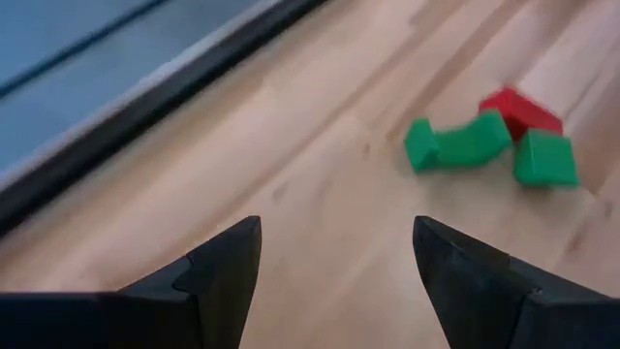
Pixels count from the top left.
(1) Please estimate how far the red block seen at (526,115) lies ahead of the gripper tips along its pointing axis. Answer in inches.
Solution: About 5.3 in.
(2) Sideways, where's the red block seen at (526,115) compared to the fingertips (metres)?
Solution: Right 0.148 m.
